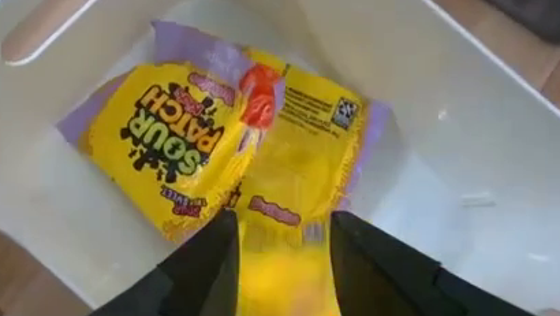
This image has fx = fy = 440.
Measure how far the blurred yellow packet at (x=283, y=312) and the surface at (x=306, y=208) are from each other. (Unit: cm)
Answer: 4.3 cm.
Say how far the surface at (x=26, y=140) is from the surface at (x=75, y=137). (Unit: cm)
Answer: 1.9 cm.
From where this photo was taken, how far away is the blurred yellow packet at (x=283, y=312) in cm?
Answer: 17.3 cm.
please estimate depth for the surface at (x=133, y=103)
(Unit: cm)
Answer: 17.7 cm.
